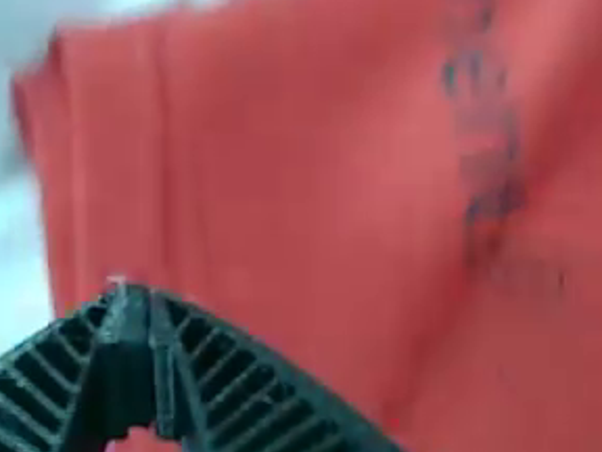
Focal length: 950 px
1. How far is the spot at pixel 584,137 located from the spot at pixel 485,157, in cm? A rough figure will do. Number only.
2
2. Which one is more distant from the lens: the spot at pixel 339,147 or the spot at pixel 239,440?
spot at pixel 339,147
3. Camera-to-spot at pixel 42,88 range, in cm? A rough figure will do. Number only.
17
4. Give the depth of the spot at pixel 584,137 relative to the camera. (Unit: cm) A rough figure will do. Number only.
20
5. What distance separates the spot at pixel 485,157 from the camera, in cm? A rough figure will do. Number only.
19
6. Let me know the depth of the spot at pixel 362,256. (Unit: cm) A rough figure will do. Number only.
18
